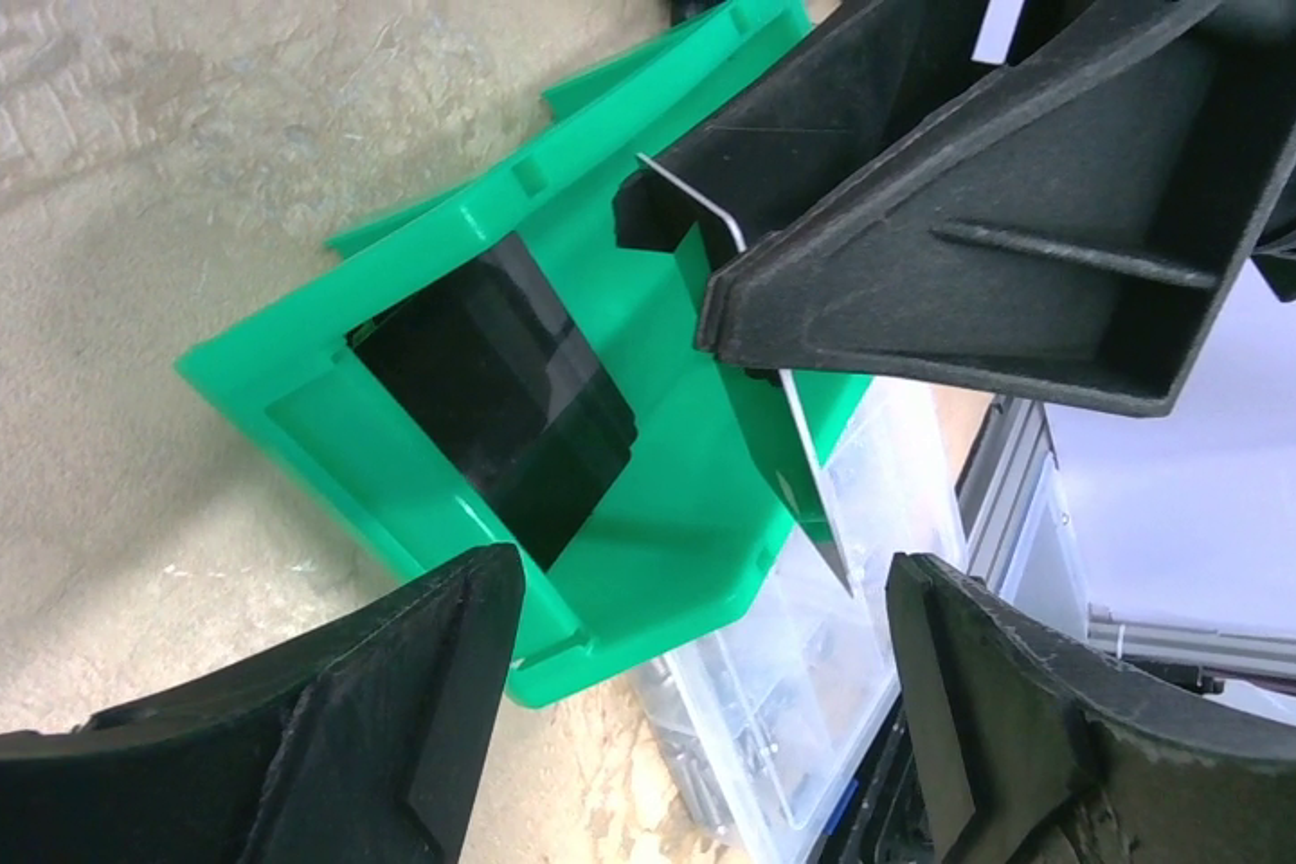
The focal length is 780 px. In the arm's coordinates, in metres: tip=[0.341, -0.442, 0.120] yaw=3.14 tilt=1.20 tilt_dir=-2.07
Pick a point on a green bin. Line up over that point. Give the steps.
Green bin: pixel (330, 414)
Going straight down, the gripper lands at: (417, 551)
Offset right in the picture ≈ -0.044 m
Offset up in the picture ≈ 0.029 m
Picture right, in the arm's axes = (cos(yaw), sin(yaw)) = (cos(3.14), sin(3.14)) = (-1.000, 0.002)
Picture up, in the arm's axes = (-sin(yaw), cos(yaw)) = (-0.002, -1.000)
Move = offset right × picture right + offset up × picture up = -0.044 × (-1.000, 0.002) + 0.029 × (-0.002, -1.000) = (0.044, -0.029) m
Goal = tip + move = (0.341, -0.442) + (0.044, -0.029) = (0.385, -0.471) m
Length of the move = √(0.044² + (-0.029)²) = 0.053 m
Lined up before the move (within 0.02 m)? 0.053 ≥ 0.02, so no
